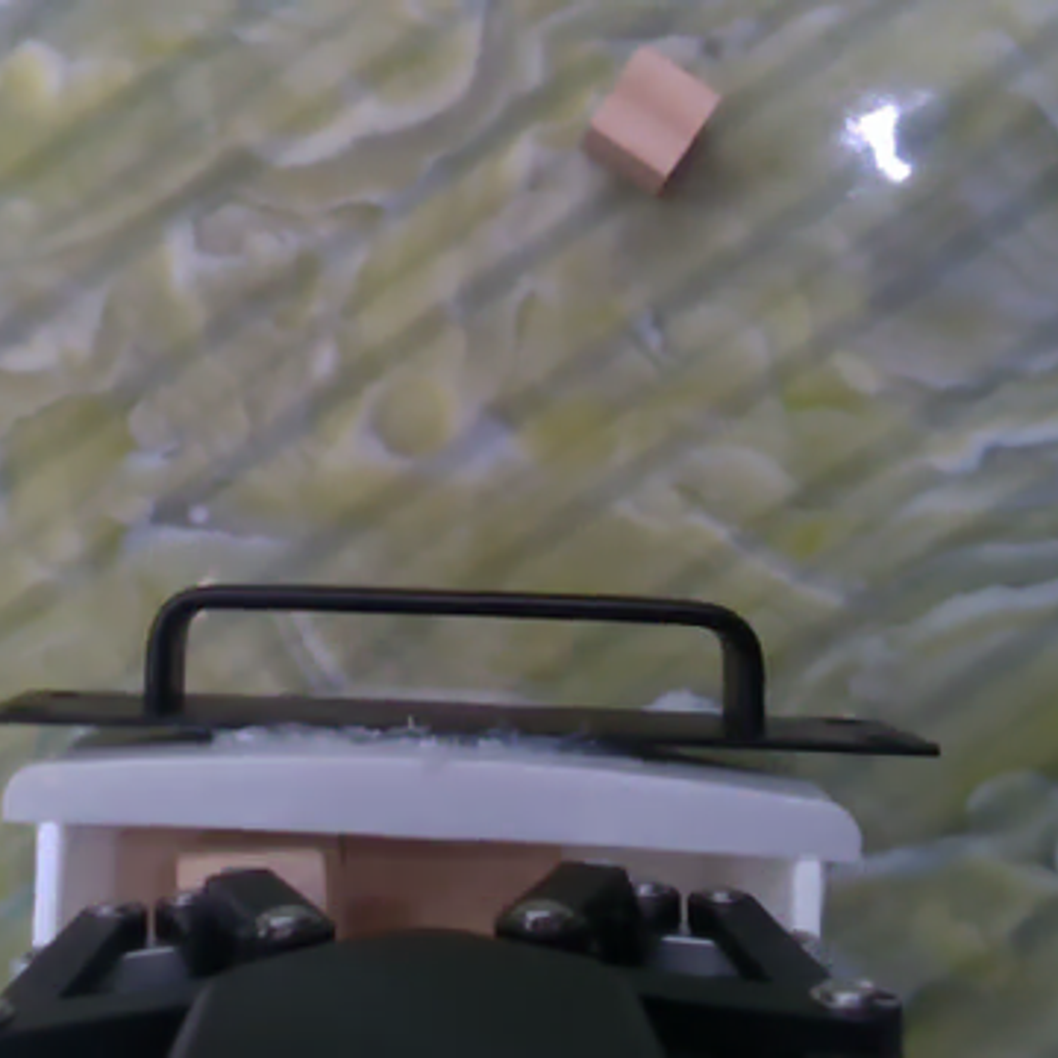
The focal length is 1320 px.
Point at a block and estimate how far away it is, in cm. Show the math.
Location: (656, 107)
Opposite edges: (614, 173), (683, 70)
Apparent size = sqrt((683 - 614)^2 + (173 - 70)^2) = 124 px
Physical size ≈ 3.8 cm
Depth = focal length * physical size / apparent size = 1320 * 3.8 / 124 = 40.5 cm
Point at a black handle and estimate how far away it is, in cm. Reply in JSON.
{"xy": [603, 606], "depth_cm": 29.4}
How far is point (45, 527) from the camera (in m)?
0.453
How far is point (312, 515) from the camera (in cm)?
44.9
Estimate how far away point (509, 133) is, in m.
0.441
